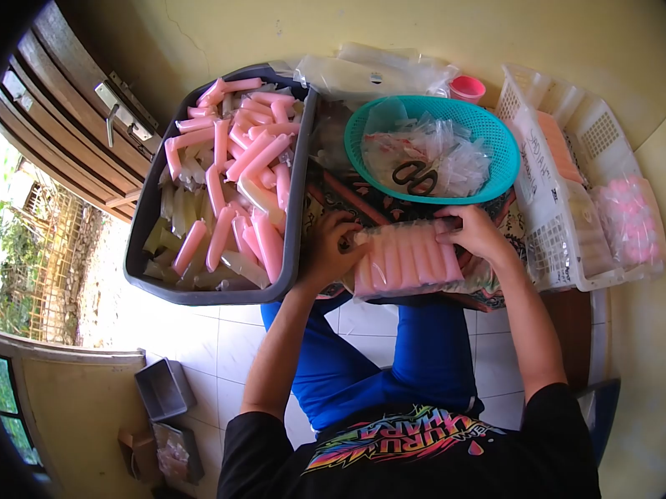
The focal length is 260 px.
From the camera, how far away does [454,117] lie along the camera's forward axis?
1.436 feet

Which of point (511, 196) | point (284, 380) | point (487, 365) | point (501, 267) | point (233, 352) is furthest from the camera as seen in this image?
point (233, 352)

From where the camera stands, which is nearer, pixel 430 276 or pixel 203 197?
pixel 430 276

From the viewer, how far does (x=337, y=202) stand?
491 millimetres

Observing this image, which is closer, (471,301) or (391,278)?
(391,278)

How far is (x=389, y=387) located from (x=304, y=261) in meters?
0.326

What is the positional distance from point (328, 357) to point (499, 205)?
19.79 inches

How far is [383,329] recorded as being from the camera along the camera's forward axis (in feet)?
3.501

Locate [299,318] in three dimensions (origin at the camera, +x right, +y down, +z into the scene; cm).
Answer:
(-5.4, 10.8, 39.3)

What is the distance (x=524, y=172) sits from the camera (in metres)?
0.373

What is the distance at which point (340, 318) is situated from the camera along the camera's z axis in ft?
3.634

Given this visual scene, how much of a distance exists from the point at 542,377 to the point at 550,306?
554 millimetres

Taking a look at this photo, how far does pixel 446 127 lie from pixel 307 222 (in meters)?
0.343

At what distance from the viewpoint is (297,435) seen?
3.264ft

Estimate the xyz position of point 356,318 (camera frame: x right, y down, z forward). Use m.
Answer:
(0.101, 0.302, 1.093)

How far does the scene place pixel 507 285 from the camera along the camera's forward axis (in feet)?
1.071

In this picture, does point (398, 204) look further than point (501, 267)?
Yes

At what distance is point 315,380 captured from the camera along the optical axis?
536 mm

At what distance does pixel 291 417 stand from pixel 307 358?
2.838ft

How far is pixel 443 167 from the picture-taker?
430 mm

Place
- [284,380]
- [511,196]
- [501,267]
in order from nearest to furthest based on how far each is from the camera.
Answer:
[501,267] < [284,380] < [511,196]

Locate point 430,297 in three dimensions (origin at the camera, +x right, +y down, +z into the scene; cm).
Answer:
(20.4, 10.3, 50.9)

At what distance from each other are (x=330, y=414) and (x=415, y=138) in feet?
1.945
